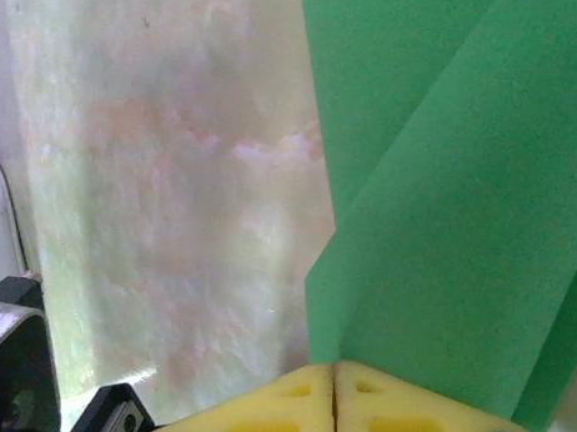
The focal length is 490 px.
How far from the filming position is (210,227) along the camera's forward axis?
0.172 meters

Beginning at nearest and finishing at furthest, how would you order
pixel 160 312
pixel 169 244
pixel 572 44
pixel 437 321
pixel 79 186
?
pixel 572 44 < pixel 437 321 < pixel 169 244 < pixel 160 312 < pixel 79 186

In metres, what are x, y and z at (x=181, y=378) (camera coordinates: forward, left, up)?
(0.224, 0.047, -0.073)

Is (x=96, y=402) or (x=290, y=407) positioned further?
(x=96, y=402)

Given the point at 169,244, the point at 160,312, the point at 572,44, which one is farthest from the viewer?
the point at 160,312

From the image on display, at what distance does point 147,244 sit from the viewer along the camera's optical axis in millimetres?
221

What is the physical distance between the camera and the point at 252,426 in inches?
2.89

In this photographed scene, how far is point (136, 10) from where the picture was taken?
181mm

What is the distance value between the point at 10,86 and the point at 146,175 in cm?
23.4

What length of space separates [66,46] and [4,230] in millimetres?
263

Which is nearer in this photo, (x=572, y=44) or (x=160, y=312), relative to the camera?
(x=572, y=44)

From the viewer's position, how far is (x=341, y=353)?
104 millimetres

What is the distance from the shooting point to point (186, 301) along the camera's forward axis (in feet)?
0.659

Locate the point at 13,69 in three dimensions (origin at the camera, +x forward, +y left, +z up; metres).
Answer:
(0.351, 0.194, 0.104)

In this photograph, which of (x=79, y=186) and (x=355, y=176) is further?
(x=79, y=186)

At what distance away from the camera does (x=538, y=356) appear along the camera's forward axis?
0.083 metres

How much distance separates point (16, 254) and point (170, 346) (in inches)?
11.93

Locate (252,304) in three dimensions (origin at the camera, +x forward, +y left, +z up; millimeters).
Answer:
(161, 11, -29)

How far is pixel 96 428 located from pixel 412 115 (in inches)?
5.42

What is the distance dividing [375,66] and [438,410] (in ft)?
0.213

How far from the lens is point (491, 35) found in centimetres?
7.1

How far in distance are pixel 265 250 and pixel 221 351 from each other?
0.190 ft

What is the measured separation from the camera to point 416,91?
9.1 cm
